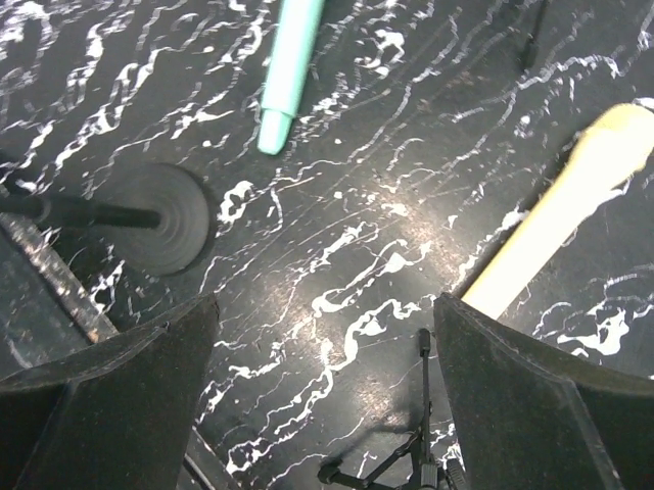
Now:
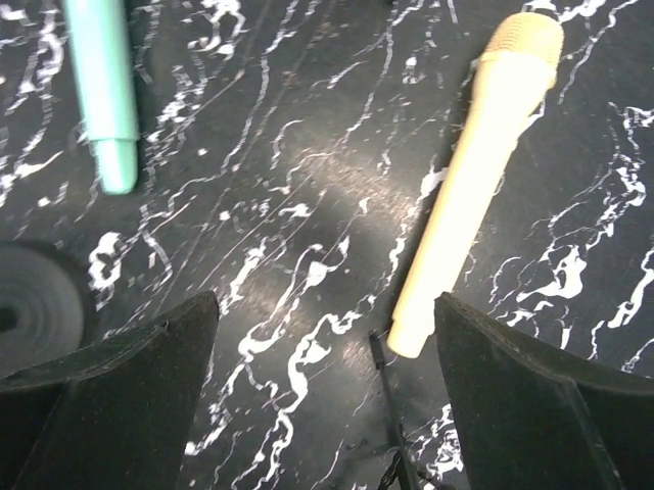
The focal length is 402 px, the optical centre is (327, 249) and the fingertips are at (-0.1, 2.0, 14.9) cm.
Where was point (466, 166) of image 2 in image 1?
[543, 214]
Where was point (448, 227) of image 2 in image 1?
[517, 256]
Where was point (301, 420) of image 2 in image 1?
[342, 380]
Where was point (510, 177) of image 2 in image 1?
[581, 235]
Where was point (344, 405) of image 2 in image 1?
[382, 380]
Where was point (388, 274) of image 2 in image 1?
[453, 282]
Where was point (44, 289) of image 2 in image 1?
[185, 207]
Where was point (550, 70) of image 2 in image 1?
[641, 156]
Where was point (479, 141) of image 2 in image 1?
[561, 197]
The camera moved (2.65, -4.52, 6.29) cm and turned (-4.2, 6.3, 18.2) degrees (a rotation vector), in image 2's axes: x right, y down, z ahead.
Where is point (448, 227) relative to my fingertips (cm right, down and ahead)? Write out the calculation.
In image 1: (517, 256)
Lens distortion: small
Without the rotation = (517, 256) rotated by (4.2, -6.3, -18.2) degrees = (456, 177)
Shift in y = 177 − 227 = -50 px
Pixels from centre = 177 − 249 = -72 px
Depth = (focal length × move down − pixels from centre × move ahead) / shift = (402 × (-4.52) − (-72) × 6.29) / (-50) = (-1817.04 − (-452.88)) / (-50) = -1364.16 / (-50) = 27.3 cm
Right of the camera = (x − centre x) × depth / focal length = (448 − 327) × 27.3 / 402 = 8.2 cm
Down from the camera = (y − centre y) × depth / focal length = (227 − 249) × 27.3 / 402 = -1.5 cm
Offset = (right, down, depth) − fingertips = (8.2, -1.5, 27.3) − (-0.1, 2.0, 14.9) = (8.3, -3.5, 12.4) cm
Between the fingers? no
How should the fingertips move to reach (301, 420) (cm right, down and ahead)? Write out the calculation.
In image 1: (342, 380)
Lens distortion: small
Without the rotation = (342, 380) rotated by (4.2, -6.3, -18.2) degrees = (333, 344)
Shift in y = 344 − 420 = -76 px
Pixels from centre = 344 − 249 = 95 px
Depth = (focal length × move down − pixels from centre × move ahead) / shift = (402 × (-4.52) − 95 × 6.29) / (-76) = (-1817.04 − 597.55) / (-76) = -2414.59 / (-76) = 31.8 cm
Right of the camera = (x − centre x) × depth / focal length = (301 − 327) × 31.8 / 402 = -2.1 cm
Down from the camera = (y − centre y) × depth / focal length = (420 − 249) × 31.8 / 402 = 13.5 cm
Offset = (right, down, depth) − fingertips = (-2.1, 13.5, 31.8) − (-0.1, 2.0, 14.9) = (-2.0, 11.5, 16.9) cm
Between the fingers? no
